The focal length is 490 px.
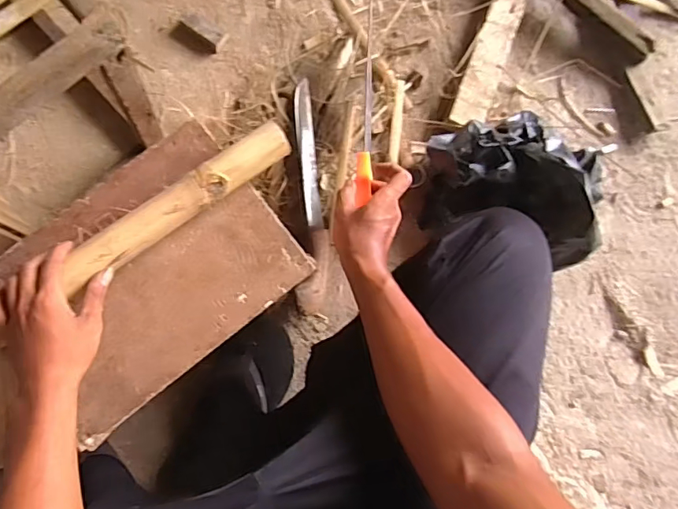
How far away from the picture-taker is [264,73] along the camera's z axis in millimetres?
776

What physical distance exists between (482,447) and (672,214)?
0.719 metres

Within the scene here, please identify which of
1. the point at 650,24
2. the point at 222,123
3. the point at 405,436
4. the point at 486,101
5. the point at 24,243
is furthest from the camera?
the point at 650,24

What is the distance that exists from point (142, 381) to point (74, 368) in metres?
0.099

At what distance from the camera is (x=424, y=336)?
0.472 metres

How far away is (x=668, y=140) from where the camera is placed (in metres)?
0.909

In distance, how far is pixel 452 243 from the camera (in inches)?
21.83

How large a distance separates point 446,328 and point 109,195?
0.389 meters

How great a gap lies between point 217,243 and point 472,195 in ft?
1.276

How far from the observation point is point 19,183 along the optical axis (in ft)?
2.217

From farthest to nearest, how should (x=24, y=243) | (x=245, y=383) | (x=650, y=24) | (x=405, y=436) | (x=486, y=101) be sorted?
(x=650, y=24), (x=486, y=101), (x=245, y=383), (x=24, y=243), (x=405, y=436)

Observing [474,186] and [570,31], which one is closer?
[474,186]

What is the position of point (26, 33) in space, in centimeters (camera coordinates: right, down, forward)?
(-48.0, -33.8, 70.9)

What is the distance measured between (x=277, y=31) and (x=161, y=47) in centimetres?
18.4

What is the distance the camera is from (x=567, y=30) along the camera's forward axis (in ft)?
2.959

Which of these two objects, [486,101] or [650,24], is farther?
[650,24]

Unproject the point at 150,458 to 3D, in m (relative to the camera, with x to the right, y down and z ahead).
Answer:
(-0.280, 0.303, 0.693)

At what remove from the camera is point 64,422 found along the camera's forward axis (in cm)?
38.7

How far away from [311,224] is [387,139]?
0.185 metres

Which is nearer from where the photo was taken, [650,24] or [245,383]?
[245,383]

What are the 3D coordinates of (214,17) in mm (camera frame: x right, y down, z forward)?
(-199, -372, 766)

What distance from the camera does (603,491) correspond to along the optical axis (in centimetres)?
81.2

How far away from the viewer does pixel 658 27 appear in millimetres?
951
